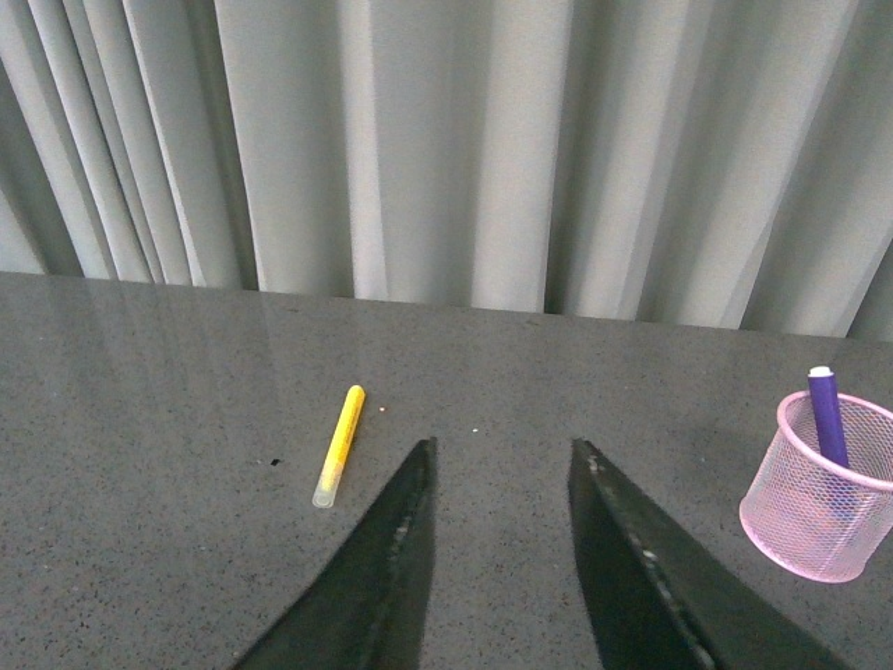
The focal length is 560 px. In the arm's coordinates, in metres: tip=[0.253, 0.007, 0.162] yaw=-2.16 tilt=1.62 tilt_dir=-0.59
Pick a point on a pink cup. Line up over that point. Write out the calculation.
Pink cup: at (822, 492)
Spot straight below the gripper: below the picture
Gap right in the picture ≈ 0.225 m
Gap up in the picture ≈ 0.177 m
Picture right, in the arm's axes = (cos(yaw), sin(yaw)) = (cos(-2.16), sin(-2.16)) = (-0.556, -0.831)
Picture up, in the arm's axes = (-sin(yaw), cos(yaw)) = (0.831, -0.556)
Move = gap right * picture right + gap up * picture up = 0.225 * (-0.556, -0.831) + 0.177 * (0.831, -0.556) = (0.022, -0.285) m
Goal = tip + move = (0.253, 0.007) + (0.022, -0.285) = (0.275, -0.278) m
Length of the move = sqrt(0.022^2 + (-0.285)^2) = 0.286 m
Already lined up (within 0.02 m)? 0.286 >= 0.02, so no
